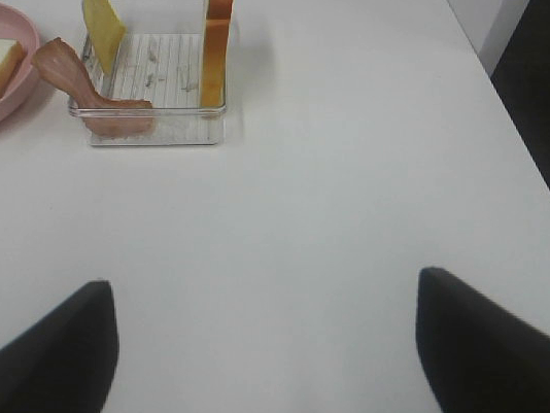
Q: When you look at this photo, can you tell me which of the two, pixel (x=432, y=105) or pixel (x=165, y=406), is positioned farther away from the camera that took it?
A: pixel (x=432, y=105)
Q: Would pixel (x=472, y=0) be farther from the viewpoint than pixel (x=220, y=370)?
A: yep
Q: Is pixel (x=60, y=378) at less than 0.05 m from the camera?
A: nope
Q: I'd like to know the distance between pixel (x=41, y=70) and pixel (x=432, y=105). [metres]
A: 0.360 m
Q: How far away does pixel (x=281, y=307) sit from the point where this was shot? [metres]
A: 0.374 m
